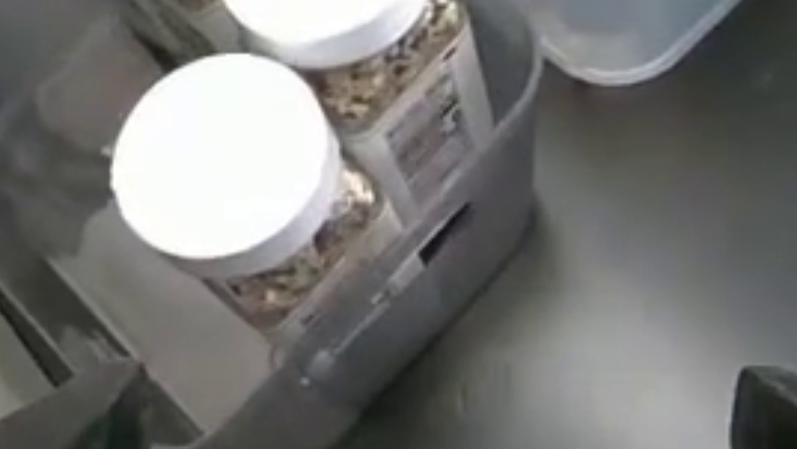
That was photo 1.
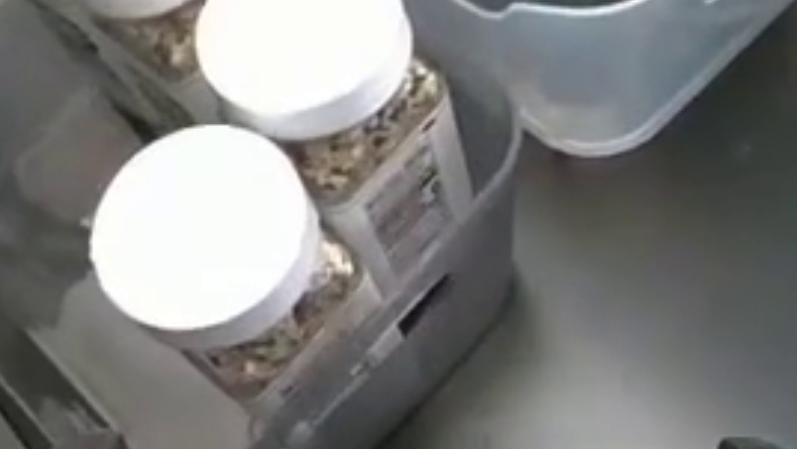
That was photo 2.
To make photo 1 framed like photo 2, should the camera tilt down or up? up
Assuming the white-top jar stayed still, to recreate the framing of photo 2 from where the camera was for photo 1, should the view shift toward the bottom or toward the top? toward the top
